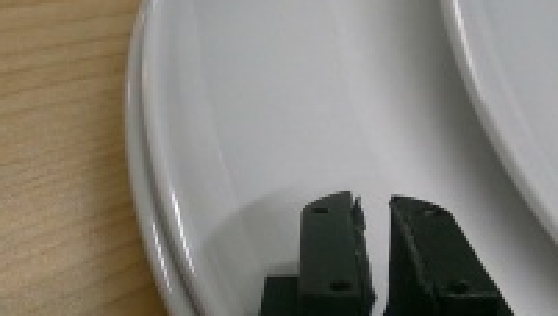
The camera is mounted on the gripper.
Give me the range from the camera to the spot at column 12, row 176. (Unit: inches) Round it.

4 inches from the camera.

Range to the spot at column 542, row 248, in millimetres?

Roughly 137 millimetres.

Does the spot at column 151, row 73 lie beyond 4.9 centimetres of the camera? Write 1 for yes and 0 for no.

1

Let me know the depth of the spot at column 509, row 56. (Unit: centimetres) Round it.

That's 16 centimetres.

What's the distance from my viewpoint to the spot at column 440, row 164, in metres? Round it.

Close to 0.14 metres.

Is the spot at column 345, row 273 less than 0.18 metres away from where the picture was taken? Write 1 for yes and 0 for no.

1

